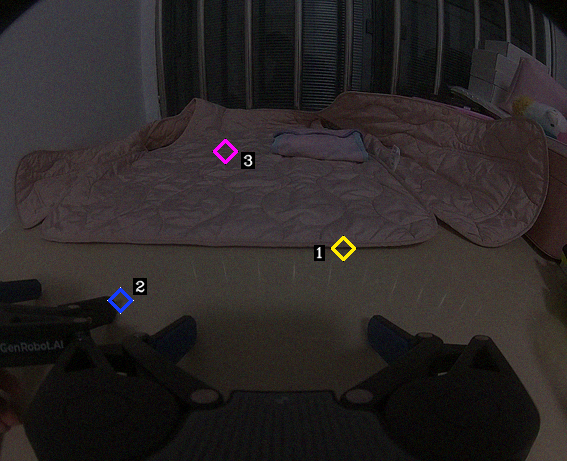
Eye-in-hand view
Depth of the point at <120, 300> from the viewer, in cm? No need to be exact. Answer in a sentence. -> The point at <120, 300> sits about 17 centimeters away.
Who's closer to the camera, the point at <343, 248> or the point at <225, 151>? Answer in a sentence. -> The point at <343, 248> sits closer.
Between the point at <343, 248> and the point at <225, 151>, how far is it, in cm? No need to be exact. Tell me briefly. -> Around 33 centimeters, point to point.
